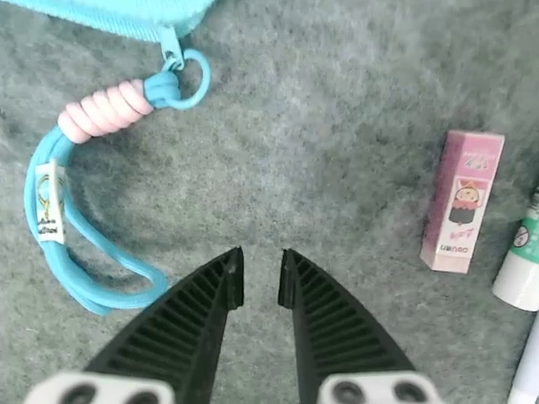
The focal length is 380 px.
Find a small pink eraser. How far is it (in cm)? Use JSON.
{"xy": [470, 156], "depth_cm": 15.3}
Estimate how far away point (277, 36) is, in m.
0.15
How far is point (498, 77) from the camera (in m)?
0.16
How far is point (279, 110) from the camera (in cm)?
15.9
